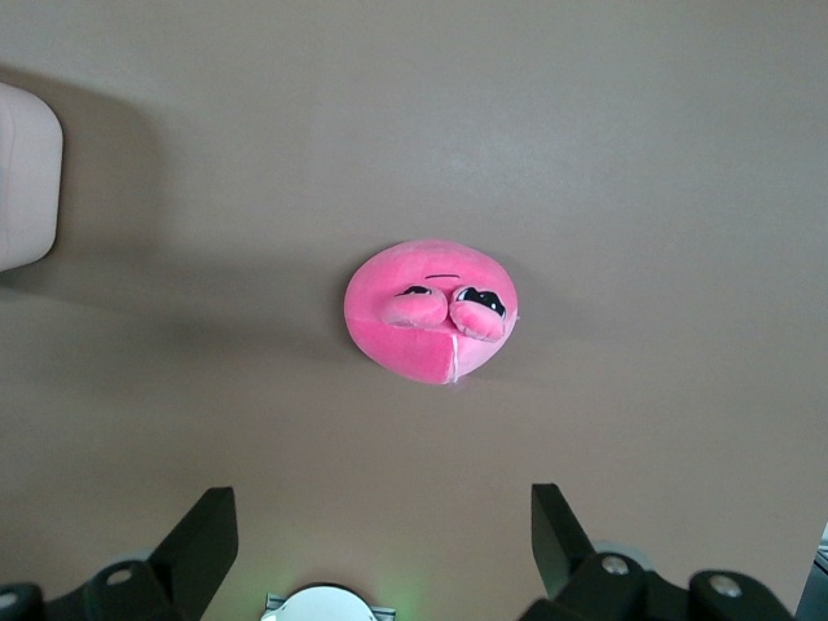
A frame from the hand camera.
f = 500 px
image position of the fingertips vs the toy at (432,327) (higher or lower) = lower
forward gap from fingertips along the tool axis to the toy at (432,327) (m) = 0.309
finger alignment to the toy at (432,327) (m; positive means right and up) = +0.028, +0.010
